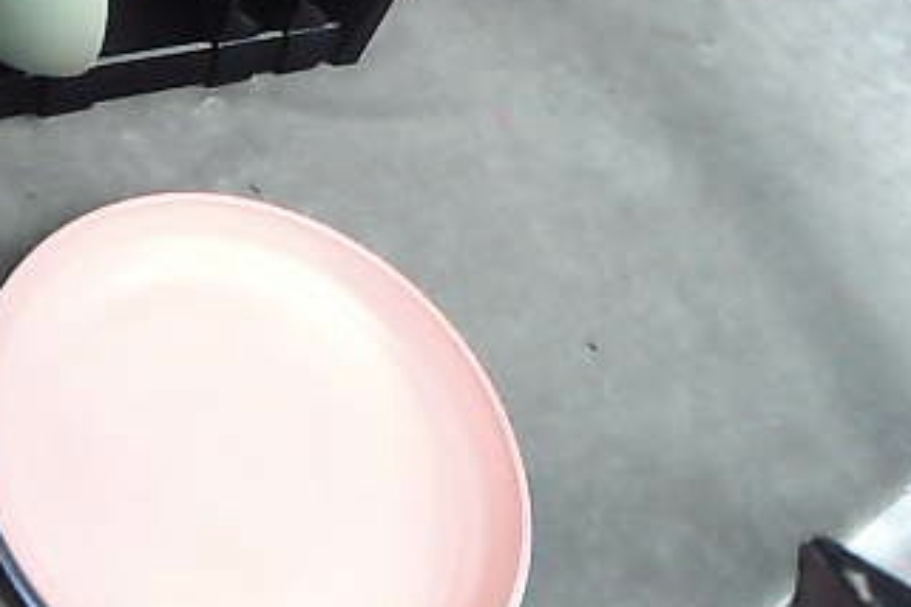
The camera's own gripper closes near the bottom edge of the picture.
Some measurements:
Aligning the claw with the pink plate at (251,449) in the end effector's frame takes 1.5 in left and 5.8 in down.
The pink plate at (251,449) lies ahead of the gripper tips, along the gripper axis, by 11.9 in.
